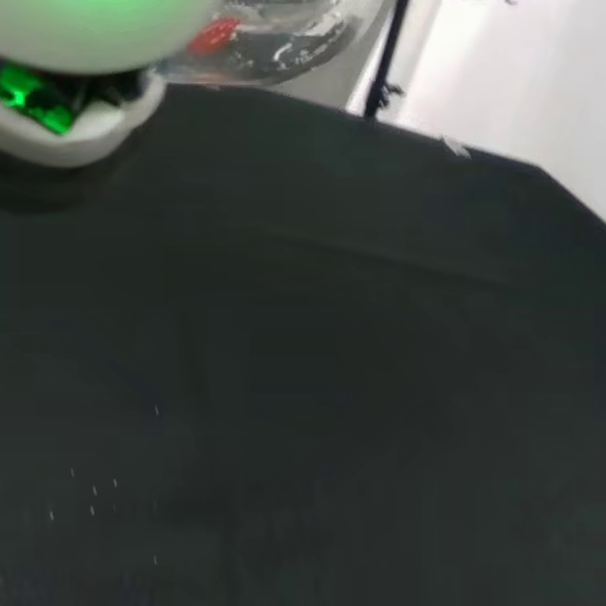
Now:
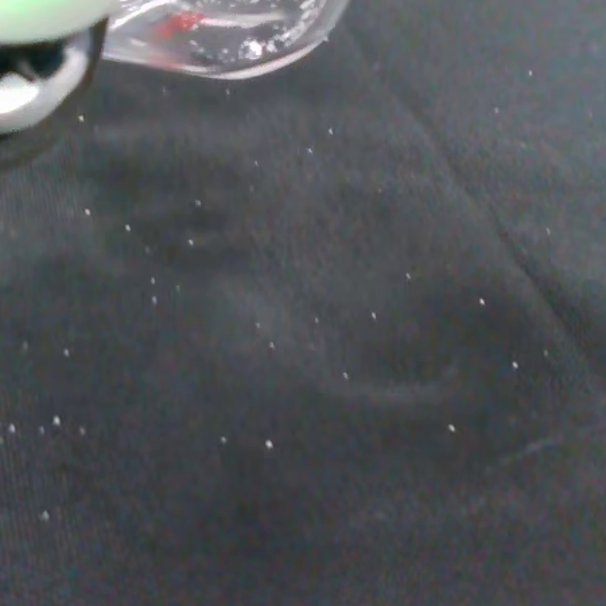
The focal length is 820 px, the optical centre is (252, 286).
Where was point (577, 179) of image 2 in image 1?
out of view
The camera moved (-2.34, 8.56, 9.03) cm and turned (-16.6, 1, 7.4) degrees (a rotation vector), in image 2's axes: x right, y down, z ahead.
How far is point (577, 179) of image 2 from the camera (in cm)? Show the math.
Same point in image 1: out of view, so can't triangulate
Depth ≈ 18.2 cm
